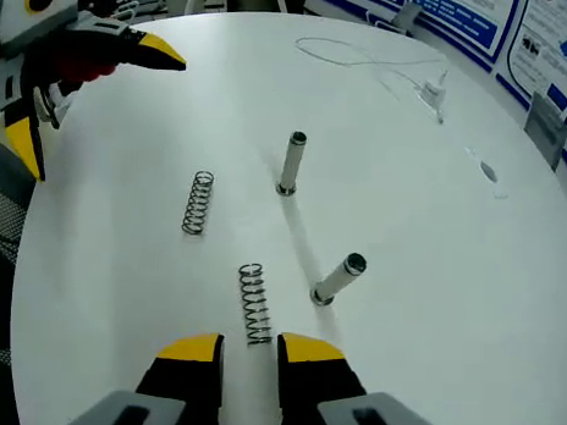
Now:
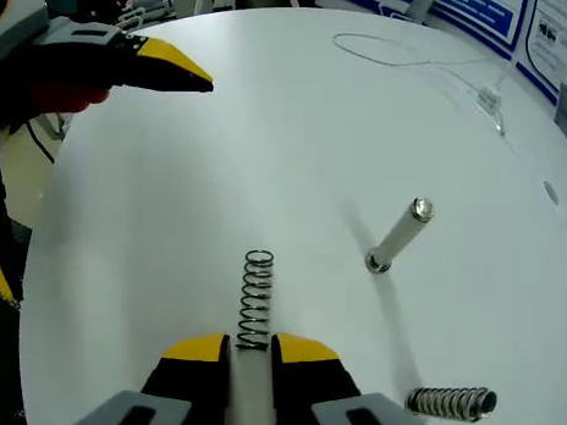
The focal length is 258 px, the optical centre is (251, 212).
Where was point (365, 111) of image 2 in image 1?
[305, 97]
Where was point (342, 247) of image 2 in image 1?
[265, 178]
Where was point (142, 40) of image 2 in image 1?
[142, 34]
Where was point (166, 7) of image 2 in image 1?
[159, 2]
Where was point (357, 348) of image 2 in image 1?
[269, 242]
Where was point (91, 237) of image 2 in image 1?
[91, 171]
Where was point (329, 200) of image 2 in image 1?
[260, 151]
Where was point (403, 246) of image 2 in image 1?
[299, 168]
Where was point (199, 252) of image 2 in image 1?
[166, 177]
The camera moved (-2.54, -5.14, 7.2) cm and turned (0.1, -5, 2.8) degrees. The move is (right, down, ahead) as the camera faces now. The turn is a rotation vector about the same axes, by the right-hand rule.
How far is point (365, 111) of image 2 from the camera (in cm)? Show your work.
Same point in image 1: (305, 97)
Lens distortion: too large to triangulate
Estimated depth ≈ 22.7 cm
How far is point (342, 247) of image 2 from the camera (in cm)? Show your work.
Same point in image 1: (265, 178)
Lens distortion: small
Corrected for the turn = (265, 178) rotated by (-0.1, 5, -2.8) degrees = (286, 177)
Parallax in y = 177 - 247 = -70 px
Pixels from centre = 177 - 212 = -35 px
Depth = (focal length × move down - pixels from centre × move ahead) / parallax = (258 × (-5.14) - (-35) × 7.2) / (-70) = (-1326.12 - (-252)) / (-70) = -1074.12 / (-70) = 15.3 cm
